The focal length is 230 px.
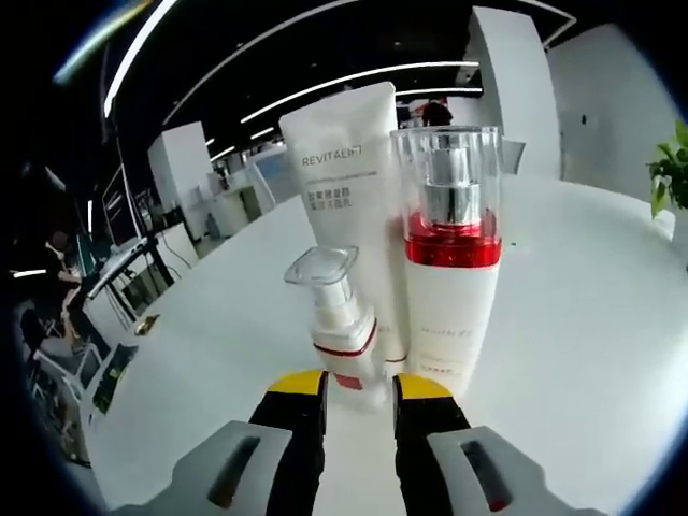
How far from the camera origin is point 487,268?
71 mm

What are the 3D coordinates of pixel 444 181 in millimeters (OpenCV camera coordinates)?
(29, -30, 69)

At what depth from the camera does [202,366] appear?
201mm

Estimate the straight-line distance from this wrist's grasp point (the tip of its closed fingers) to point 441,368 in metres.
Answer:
0.039

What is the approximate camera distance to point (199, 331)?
257 millimetres

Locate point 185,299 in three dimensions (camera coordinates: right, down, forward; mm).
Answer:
(-337, 57, 347)

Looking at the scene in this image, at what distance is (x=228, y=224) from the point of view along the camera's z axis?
3158 mm

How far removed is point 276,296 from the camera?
0.294m

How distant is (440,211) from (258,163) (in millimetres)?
1126

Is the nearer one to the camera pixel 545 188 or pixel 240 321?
pixel 240 321

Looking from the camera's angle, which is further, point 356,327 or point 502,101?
point 502,101

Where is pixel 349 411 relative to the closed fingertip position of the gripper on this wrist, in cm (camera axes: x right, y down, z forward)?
(-1.8, 4.9, 1.8)

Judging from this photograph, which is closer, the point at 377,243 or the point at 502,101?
the point at 377,243

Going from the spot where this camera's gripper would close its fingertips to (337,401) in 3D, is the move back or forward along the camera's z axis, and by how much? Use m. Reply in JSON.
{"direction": "forward", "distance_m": 0.026}

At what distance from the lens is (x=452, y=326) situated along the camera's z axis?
0.088 m

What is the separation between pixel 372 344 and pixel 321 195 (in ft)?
0.241

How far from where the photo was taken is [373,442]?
0.121 metres

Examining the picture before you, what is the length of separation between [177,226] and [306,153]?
6.560 ft

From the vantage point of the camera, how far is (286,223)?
0.587 metres

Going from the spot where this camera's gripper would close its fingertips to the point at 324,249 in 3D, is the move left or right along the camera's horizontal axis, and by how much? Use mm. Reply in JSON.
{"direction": "left", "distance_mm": 27}

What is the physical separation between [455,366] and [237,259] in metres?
0.472

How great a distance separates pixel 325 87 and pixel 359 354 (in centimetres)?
580.1

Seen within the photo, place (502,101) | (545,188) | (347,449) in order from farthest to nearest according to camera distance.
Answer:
(502,101) > (545,188) > (347,449)

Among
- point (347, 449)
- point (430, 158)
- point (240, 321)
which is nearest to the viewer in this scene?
point (430, 158)

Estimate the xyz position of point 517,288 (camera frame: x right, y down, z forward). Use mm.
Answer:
(177, 21, 209)

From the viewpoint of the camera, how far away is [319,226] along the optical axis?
10.5 centimetres

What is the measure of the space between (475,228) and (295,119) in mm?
90
